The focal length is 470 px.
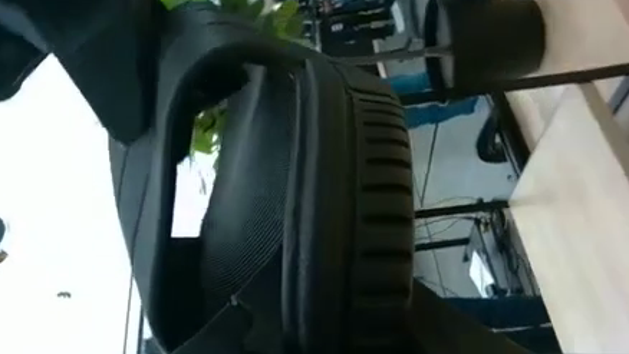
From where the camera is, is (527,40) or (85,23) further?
(527,40)

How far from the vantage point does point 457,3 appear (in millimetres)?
479

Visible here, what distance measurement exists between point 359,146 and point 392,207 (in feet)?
0.04

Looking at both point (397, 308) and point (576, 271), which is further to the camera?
point (576, 271)

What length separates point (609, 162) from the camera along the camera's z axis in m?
0.34

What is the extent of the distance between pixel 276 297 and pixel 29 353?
3363 mm

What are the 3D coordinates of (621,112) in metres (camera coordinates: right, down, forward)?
(0.248, -0.052, 0.395)

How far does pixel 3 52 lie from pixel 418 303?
0.19 meters

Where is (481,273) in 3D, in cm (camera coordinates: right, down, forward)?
(106.6, 61.7, 305.4)

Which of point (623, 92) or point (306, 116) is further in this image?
point (623, 92)

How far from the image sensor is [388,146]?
83 mm

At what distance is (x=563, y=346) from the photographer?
44.3 centimetres

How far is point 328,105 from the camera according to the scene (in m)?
0.08

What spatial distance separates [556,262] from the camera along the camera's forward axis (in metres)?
0.44

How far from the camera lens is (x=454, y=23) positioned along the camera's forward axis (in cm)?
47.4

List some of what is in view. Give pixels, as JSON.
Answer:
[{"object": "slide", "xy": [290, 194]}]

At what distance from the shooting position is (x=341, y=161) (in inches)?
3.11

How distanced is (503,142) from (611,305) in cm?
27.1
